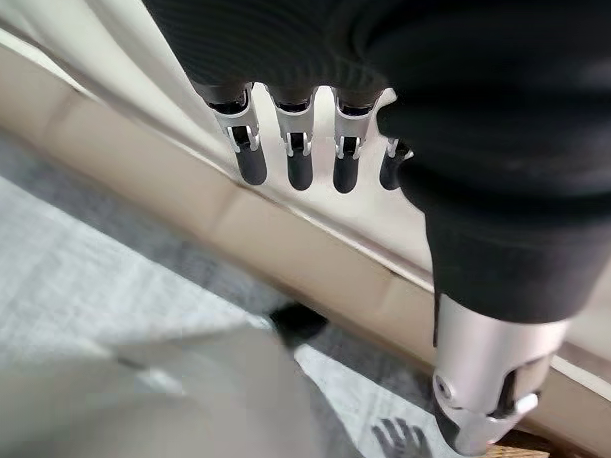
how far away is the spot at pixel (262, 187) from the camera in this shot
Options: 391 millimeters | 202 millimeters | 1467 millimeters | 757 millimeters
391 millimeters
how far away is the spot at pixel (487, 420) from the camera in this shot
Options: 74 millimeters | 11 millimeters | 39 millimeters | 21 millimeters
74 millimeters
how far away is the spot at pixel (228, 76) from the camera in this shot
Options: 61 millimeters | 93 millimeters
93 millimeters
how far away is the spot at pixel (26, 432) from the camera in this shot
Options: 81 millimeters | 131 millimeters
131 millimeters
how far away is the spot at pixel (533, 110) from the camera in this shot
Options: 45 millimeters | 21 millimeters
45 millimeters
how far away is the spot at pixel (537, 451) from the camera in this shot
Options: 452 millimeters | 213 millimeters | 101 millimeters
452 millimeters
